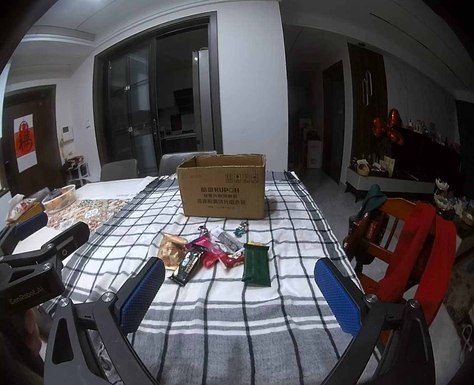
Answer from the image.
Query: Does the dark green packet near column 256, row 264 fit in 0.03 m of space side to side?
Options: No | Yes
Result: No
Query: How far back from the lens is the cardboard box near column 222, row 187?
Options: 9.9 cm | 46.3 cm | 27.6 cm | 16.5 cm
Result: 46.3 cm
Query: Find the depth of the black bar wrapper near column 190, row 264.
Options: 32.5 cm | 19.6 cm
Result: 32.5 cm
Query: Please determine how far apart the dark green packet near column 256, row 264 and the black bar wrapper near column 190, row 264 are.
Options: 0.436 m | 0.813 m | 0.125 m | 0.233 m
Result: 0.125 m
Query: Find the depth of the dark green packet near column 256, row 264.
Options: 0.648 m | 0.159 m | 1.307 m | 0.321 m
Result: 0.321 m
